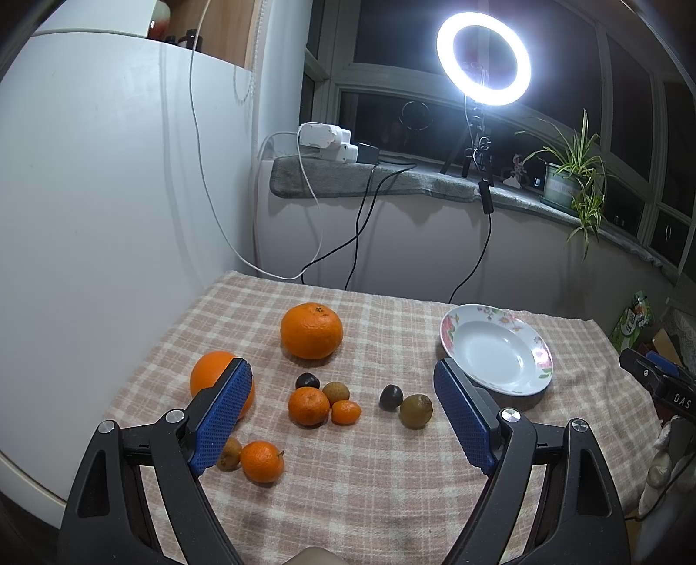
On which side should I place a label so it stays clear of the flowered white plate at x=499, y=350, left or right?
left

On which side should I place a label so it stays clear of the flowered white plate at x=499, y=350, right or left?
left

